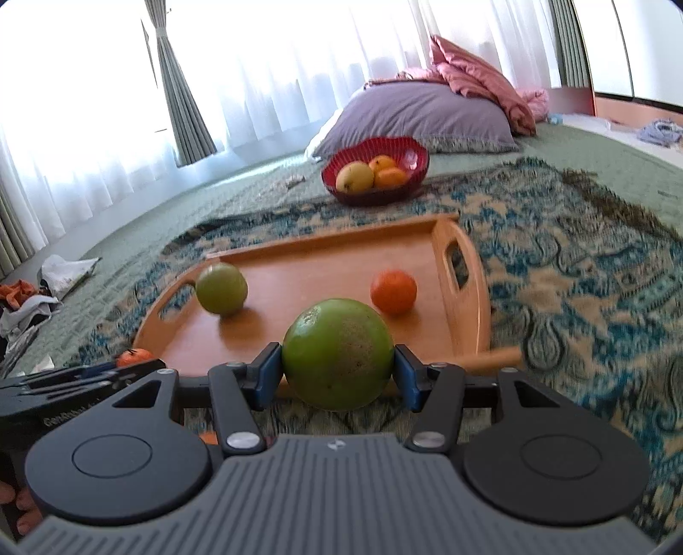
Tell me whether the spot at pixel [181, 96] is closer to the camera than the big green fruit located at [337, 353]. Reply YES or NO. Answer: NO
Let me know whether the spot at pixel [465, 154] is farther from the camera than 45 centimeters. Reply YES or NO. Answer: YES
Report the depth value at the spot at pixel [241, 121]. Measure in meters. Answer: about 1.64 meters
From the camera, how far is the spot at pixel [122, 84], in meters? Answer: about 1.20 meters
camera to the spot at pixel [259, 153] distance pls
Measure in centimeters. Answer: about 175 centimeters
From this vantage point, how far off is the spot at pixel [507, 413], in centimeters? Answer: about 6 centimeters
